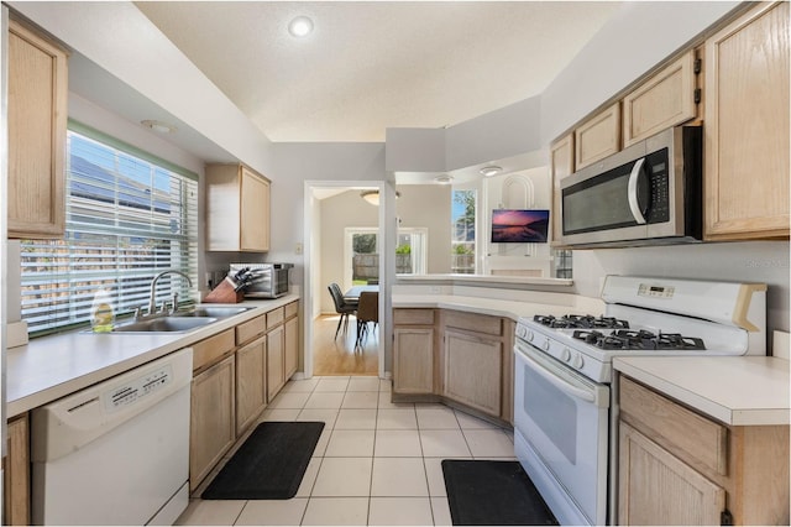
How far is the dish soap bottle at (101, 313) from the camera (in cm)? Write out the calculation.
Endpoints: (102, 288), (102, 332)
True size ≈ 21.1 cm
Apparent size = 332 − 288 = 44 px
Focal length ≈ 330 px
Distance from the camera = focal length × true size ÷ apparent size = 330 × 21.1 ÷ 44 = 158.3 cm
